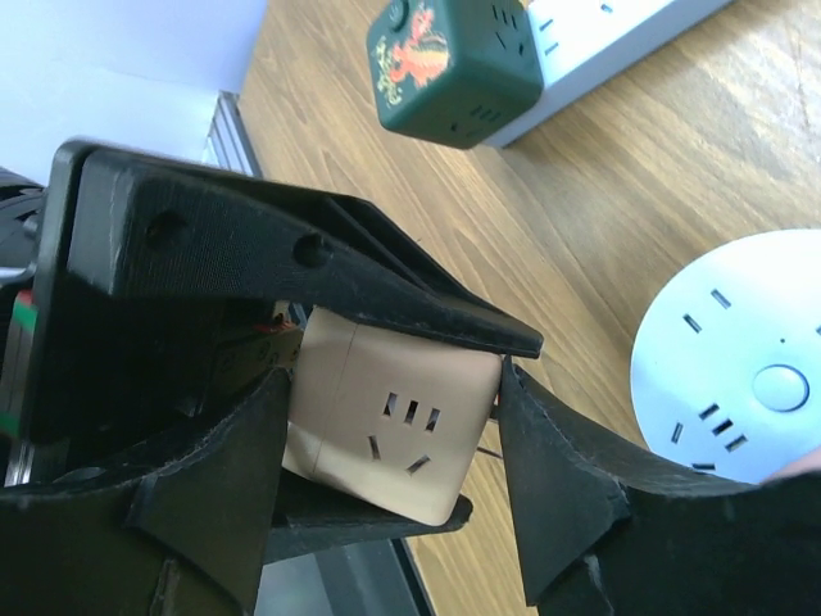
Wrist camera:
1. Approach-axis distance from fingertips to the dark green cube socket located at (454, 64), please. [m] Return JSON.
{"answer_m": 0.122}
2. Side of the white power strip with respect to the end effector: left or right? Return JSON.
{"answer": "right"}
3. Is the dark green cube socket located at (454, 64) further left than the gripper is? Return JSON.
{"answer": false}
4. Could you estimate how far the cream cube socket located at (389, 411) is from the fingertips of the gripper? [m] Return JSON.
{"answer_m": 0.014}
